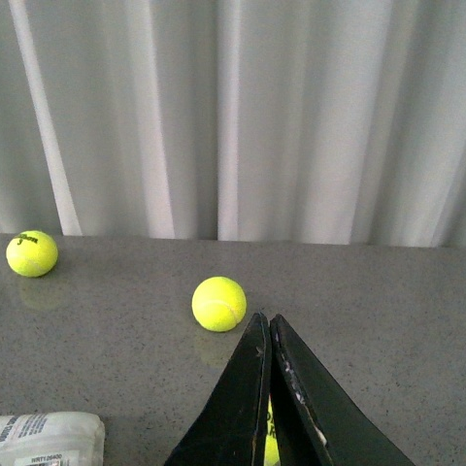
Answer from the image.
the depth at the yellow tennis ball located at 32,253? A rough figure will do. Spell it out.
Fifty-six centimetres.
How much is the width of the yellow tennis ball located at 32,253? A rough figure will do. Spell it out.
Seven centimetres.
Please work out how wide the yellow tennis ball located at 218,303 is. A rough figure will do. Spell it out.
Seven centimetres.
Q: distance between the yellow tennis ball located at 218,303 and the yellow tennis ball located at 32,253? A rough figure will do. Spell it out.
Thirty centimetres.
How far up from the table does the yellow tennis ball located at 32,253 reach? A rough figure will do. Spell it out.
Seven centimetres.
